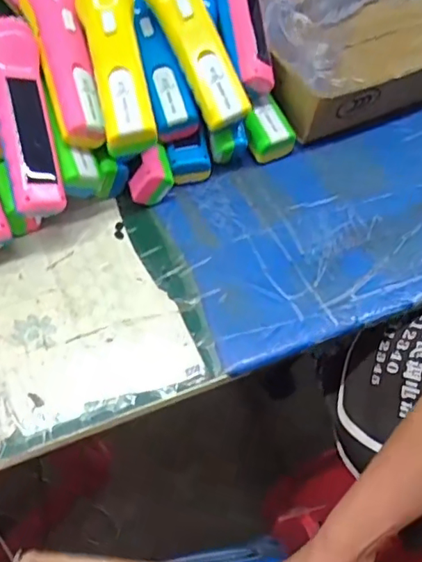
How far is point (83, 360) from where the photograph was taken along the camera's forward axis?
45.1 cm

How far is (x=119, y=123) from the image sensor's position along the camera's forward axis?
0.44m

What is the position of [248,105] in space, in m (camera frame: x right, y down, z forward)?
(0.032, -0.153, 0.500)

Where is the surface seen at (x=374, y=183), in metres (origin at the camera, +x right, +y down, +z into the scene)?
(0.160, -0.094, 0.559)

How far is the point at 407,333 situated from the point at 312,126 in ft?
0.74

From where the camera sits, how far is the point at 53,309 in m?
0.47

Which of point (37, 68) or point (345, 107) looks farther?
point (345, 107)

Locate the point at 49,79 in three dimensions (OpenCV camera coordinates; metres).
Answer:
(-0.142, -0.174, 0.479)

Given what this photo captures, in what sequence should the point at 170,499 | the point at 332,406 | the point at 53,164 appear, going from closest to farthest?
the point at 53,164 < the point at 332,406 < the point at 170,499

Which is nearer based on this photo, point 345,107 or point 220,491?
point 345,107

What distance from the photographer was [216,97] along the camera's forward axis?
49.5cm

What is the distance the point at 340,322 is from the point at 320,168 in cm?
16.2

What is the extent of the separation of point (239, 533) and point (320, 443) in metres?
0.26

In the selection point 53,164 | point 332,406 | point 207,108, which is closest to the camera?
point 53,164

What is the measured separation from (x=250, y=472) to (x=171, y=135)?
0.83 m

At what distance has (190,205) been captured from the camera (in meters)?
0.54

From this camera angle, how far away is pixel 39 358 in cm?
45.0

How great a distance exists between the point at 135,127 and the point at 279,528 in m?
0.80

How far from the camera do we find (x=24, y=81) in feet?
1.52

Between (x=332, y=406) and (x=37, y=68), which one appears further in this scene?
(x=332, y=406)

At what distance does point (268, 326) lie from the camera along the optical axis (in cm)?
47.6

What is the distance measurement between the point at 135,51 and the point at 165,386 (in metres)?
0.29

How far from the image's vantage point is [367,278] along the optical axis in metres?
0.51
